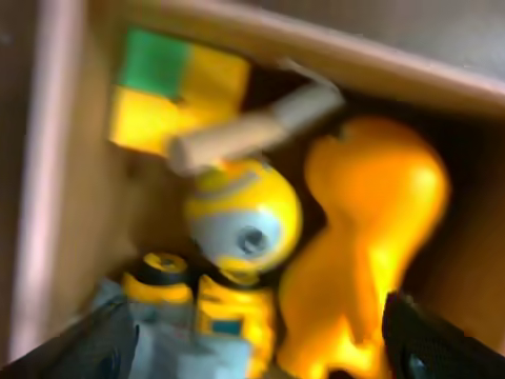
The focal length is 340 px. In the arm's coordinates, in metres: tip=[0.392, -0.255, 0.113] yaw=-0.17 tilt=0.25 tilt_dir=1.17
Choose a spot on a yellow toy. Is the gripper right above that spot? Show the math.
Yellow toy: pixel (235, 303)
Spot straight below the gripper: (253, 232)
Error right in the picture: about -0.008 m
Error up in the picture: about -0.040 m
Picture right, in the arm's axes = (cos(yaw), sin(yaw)) = (cos(-0.17), sin(-0.17)) = (0.986, -0.169)
Picture up, in the arm's axes = (-sin(yaw), cos(yaw)) = (0.169, 0.986)
Move = error right * picture right + error up * picture up = -0.008 * (0.986, -0.169) + (-0.040) * (0.169, 0.986) = (-0.015, -0.038) m
Goal = tip + move = (0.392, -0.255) + (-0.015, -0.038) = (0.377, -0.293) m
Distance to move = sqrt((-0.015)^2 + (-0.038)^2) = 0.041 m
Lined up (within 0.02 m)? 0.041 >= 0.02, so no
